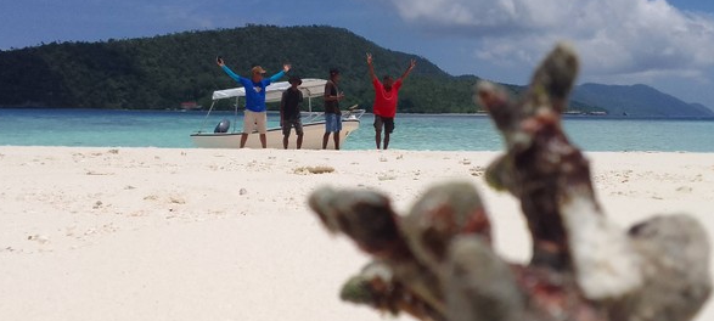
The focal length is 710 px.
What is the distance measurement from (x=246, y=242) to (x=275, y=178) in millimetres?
3007

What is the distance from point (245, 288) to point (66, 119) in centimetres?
4626

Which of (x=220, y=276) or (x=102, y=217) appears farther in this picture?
(x=102, y=217)

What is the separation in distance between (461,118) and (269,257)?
188ft

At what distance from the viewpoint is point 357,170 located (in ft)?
27.2

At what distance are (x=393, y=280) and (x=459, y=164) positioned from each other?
804 cm

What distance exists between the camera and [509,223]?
4.94m

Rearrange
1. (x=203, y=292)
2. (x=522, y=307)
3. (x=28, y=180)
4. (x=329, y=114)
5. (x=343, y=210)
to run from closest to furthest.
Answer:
(x=522, y=307) < (x=343, y=210) < (x=203, y=292) < (x=28, y=180) < (x=329, y=114)

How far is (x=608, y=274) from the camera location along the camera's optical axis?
3.32 ft

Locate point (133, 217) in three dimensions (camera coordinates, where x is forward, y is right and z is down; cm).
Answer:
(521, -166, 42)

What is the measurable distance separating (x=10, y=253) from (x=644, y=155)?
974 centimetres

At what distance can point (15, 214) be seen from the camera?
526cm

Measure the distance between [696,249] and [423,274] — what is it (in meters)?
0.45

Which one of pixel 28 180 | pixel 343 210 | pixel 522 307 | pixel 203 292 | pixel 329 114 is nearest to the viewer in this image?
pixel 522 307

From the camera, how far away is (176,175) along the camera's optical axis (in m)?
7.57

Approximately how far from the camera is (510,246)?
434 centimetres

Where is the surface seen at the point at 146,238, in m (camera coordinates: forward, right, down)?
(4.48, -1.34, 0.50)

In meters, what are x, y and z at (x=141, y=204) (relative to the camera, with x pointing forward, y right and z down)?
(5.68, -1.74, 0.36)

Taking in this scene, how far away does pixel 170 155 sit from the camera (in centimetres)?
1050

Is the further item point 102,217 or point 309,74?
point 309,74

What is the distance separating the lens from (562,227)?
43.2 inches

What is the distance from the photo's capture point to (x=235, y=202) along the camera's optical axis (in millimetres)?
5788
